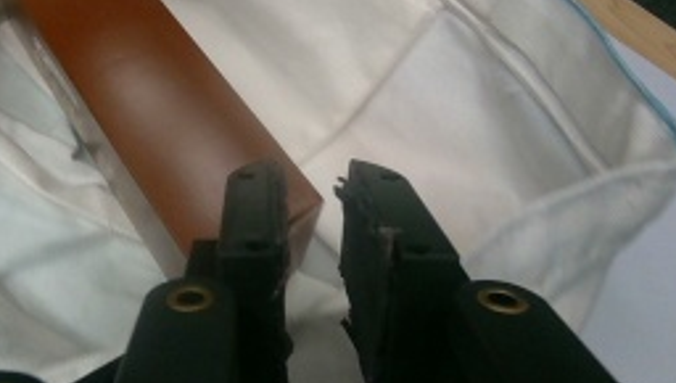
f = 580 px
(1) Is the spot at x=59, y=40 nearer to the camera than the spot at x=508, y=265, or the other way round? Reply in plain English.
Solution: The spot at x=508, y=265 is the nearer one.
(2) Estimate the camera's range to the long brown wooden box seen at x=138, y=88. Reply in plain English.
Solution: 7.7 inches from the camera.
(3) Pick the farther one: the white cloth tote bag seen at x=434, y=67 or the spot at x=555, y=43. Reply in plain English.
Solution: That's the white cloth tote bag seen at x=434, y=67.
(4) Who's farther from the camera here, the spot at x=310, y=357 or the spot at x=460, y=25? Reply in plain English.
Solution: The spot at x=460, y=25 is the farther one.
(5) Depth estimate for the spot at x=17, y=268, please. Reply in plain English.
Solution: Somewhere near 8.4 inches.
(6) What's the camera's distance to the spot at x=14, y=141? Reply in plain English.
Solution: Maybe 9.2 inches.
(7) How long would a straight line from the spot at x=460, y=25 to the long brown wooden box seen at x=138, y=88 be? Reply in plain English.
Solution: 5.4 inches or so.
